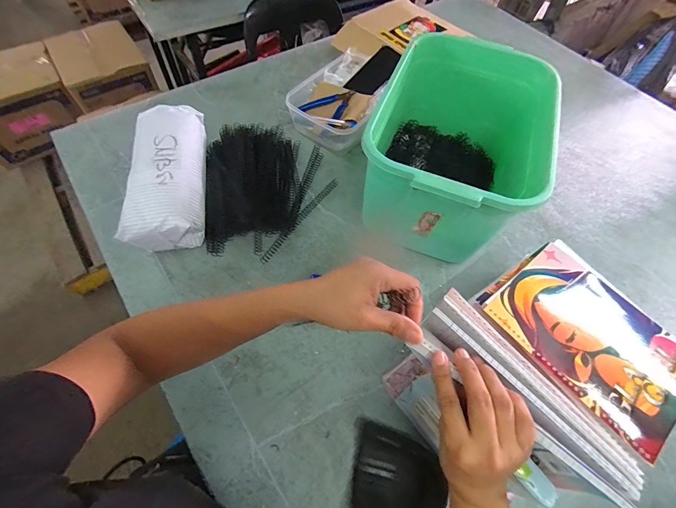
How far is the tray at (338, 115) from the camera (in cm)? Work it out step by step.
Edge pixels: (289, 113), (368, 58)
Physical size ~ 20.1 cm
Size in the image = sqrt((368 - 289)**2 + (113 - 58)**2) = 96 px
Focal length ~ 320 px
Distance from the camera = focal length * physical size / size in the image = 320 * 20.1 / 96 = 67.0 cm
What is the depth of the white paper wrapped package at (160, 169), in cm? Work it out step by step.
Edge pixels: (165, 104), (159, 251)
Physical size ~ 24.5 cm
Size in the image = sqrt((165 - 159)**2 + (251 - 104)**2) = 147 px
Distance from the camera = focal length * physical size / size in the image = 320 * 24.5 / 147 = 53.3 cm
